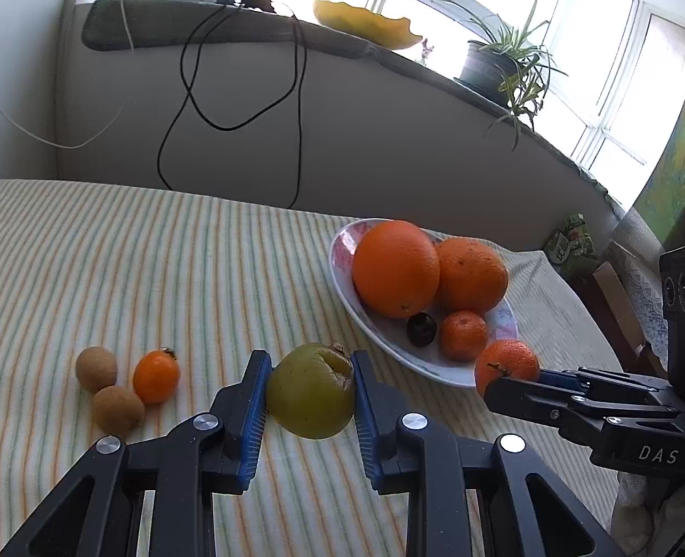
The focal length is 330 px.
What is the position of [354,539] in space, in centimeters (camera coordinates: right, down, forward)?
(1.0, 13.0, 12.6)

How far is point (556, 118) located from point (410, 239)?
6.216 feet

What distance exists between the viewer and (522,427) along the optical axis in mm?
218

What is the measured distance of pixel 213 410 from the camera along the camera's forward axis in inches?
3.23

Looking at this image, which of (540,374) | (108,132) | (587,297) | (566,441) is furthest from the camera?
(587,297)

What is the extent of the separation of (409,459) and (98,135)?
549 millimetres

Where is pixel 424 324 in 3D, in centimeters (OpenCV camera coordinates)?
(6.0, 3.3, 23.2)

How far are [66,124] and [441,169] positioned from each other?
0.67 m

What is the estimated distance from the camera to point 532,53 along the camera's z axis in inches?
18.14

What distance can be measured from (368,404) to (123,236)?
228 mm

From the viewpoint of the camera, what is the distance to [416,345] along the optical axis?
235mm

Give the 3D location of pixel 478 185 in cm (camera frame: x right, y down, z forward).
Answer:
(29.4, -19.5, 63.7)

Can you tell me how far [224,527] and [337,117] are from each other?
517mm

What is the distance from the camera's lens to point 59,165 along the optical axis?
366 mm

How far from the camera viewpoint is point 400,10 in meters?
0.94

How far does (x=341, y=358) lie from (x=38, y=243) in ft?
0.82

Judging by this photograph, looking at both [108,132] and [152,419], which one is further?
[108,132]

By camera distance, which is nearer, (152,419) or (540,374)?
(152,419)

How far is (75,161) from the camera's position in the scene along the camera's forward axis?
37.4cm

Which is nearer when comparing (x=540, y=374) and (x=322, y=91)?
(x=540, y=374)

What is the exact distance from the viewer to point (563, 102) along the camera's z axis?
133.0 cm

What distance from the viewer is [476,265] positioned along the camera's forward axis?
0.24 m

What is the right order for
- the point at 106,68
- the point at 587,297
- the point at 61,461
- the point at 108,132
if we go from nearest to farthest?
the point at 61,461 → the point at 106,68 → the point at 108,132 → the point at 587,297
